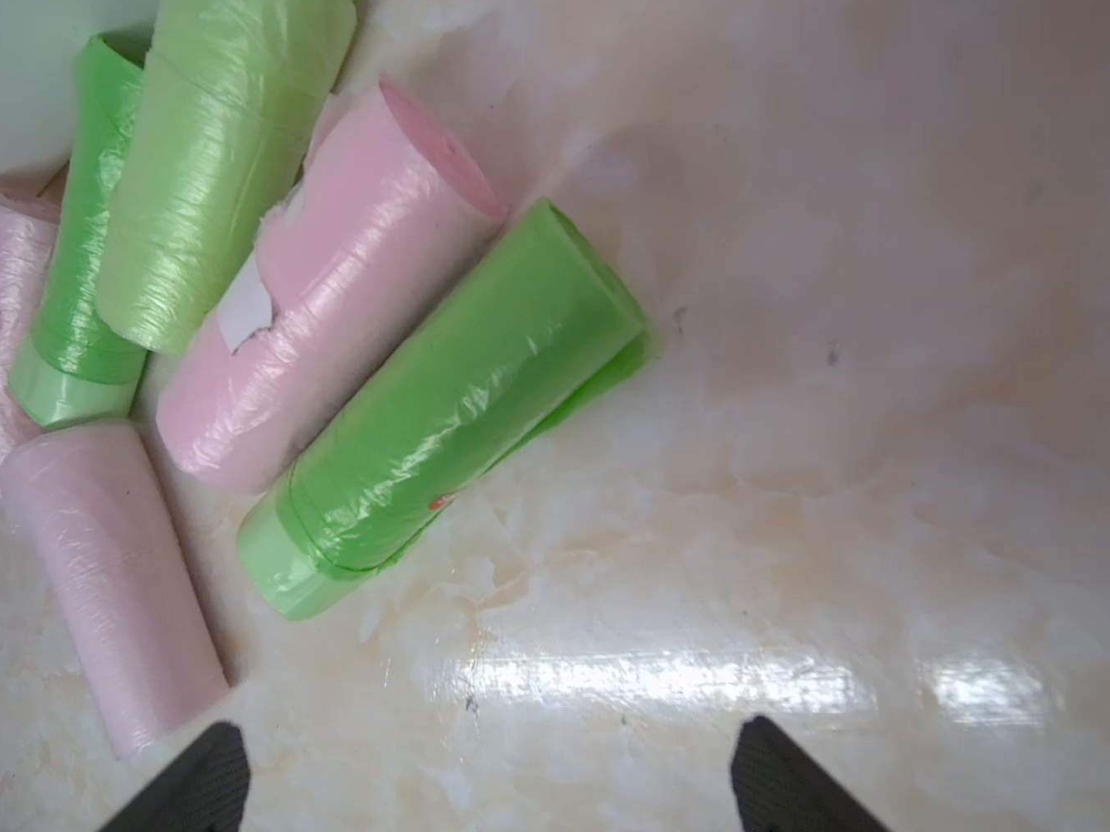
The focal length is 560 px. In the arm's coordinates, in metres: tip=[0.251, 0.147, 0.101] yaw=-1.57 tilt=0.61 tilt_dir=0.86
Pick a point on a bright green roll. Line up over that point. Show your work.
Bright green roll: at (447, 403)
Spot straight below the gripper: (617, 589)
Gap right in the image ≈ -0.037 m
Gap up in the image ≈ 0.054 m
Image right, in the arm's axes = (cos(yaw), sin(yaw)) = (cos(-1.57), sin(-1.57)) = (0.001, -1.000)
Image up, in the arm's axes = (-sin(yaw), cos(yaw)) = (1.000, 0.001)
Move = gap right × image right + gap up × image up = -0.037 × (0.001, -1.000) + 0.054 × (1.000, 0.001) = (0.054, 0.037) m
Goal = tip + move = (0.251, 0.147) + (0.054, 0.037) = (0.305, 0.184) m
Length of the move = √(0.054² + 0.037²) = 0.065 m
Lined up before the move (within 0.02 m)? 0.065 ≥ 0.02, so no
